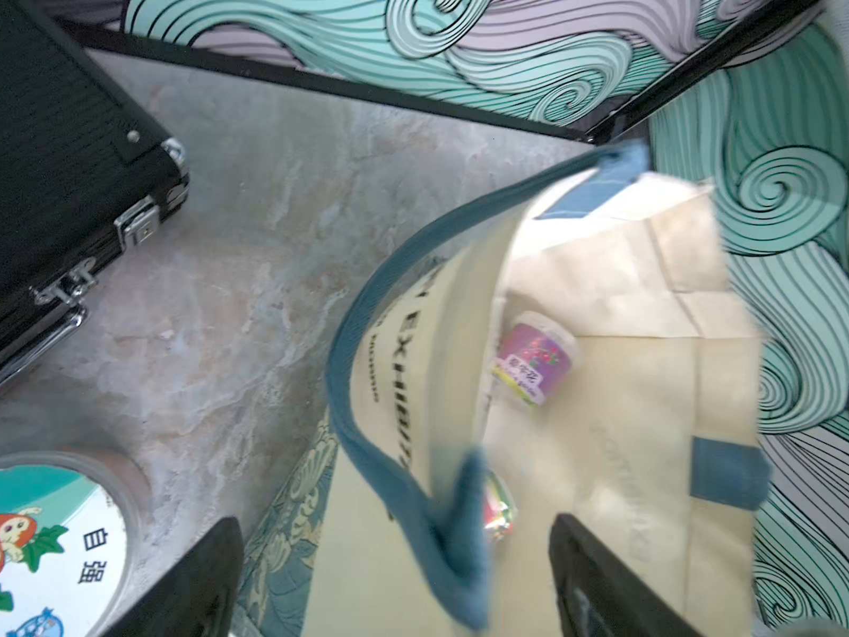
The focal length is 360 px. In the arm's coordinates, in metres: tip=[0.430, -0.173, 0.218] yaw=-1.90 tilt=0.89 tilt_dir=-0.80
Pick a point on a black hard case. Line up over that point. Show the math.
Black hard case: pixel (3, 192)
Spot straight below the gripper: (261, 472)
Offset right in the image ≈ -0.149 m
Offset up in the image ≈ 0.132 m
Image right, in the arm's axes = (cos(yaw), sin(yaw)) = (cos(-1.90), sin(-1.90)) = (-0.323, -0.946)
Image up, in the arm's axes = (-sin(yaw), cos(yaw)) = (0.946, -0.323)
Move = offset right × image right + offset up × image up = -0.149 × (-0.323, -0.946) + 0.132 × (0.946, -0.323) = (0.173, 0.098) m
Target = tip + move = (0.430, -0.173) + (0.173, 0.098) = (0.603, -0.075) m
Length of the move = √(0.173² + 0.098²) = 0.199 m
Lined up before moving (within 0.02 m)? 0.199 ≥ 0.02, so no
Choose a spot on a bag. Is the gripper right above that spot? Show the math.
Bag: pixel (625, 446)
Spot straight below the gripper: (261, 472)
Offset right in the image ≈ 0.246 m
Offset up in the image ≈ 0.017 m
Image right, in the arm's axes = (cos(yaw), sin(yaw)) = (cos(-1.90), sin(-1.90)) = (-0.323, -0.946)
Image up, in the arm's axes = (-sin(yaw), cos(yaw)) = (0.946, -0.323)
Move = offset right × image right + offset up × image up = 0.246 × (-0.323, -0.946) + 0.017 × (0.946, -0.323) = (-0.063, -0.238) m
Target = tip + move = (0.430, -0.173) + (-0.063, -0.238) = (0.367, -0.411) m
Length of the move = √((-0.063)² + (-0.238)²) = 0.246 m
Lined up (within 0.02 m)? 0.246 ≥ 0.02, so no
